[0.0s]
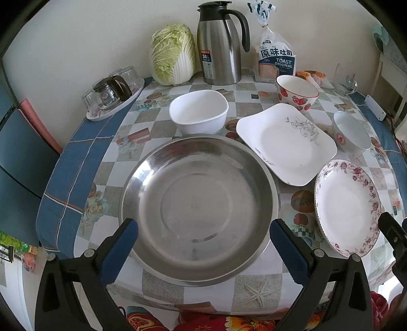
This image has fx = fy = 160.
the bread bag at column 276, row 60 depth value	32.4 centimeters
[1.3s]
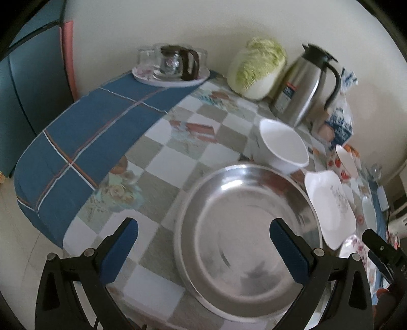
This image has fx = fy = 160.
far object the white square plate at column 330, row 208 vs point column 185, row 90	point column 185, row 90
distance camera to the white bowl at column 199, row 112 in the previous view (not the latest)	33.6 centimeters
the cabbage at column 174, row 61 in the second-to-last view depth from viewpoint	35.9 centimeters
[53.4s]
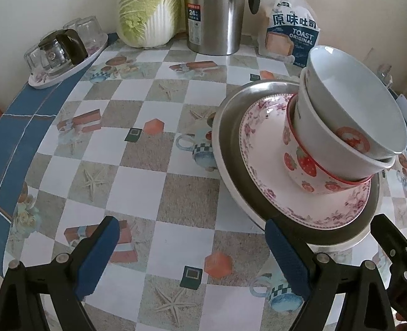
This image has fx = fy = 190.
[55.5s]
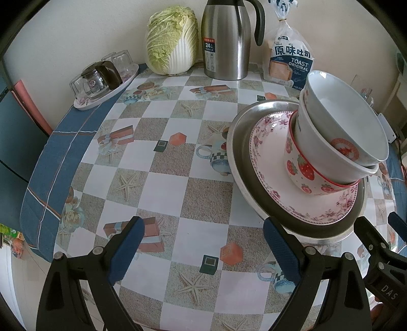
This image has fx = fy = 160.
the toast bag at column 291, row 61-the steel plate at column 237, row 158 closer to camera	the steel plate
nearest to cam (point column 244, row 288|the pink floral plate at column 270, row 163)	point column 244, row 288
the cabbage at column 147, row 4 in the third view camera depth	26.3 centimeters
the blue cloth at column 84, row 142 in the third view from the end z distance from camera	24.0 centimeters
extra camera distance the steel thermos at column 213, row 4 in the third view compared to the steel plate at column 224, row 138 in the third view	7.8 centimeters
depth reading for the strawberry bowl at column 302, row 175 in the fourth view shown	14.1 centimeters
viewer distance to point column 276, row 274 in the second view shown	18.0 centimeters
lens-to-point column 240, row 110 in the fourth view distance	29.4 centimeters
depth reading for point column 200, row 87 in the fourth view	34.3 centimeters
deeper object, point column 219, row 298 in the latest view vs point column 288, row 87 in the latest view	point column 288, row 87 in the latest view
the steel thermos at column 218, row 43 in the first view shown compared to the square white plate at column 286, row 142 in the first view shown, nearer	the square white plate
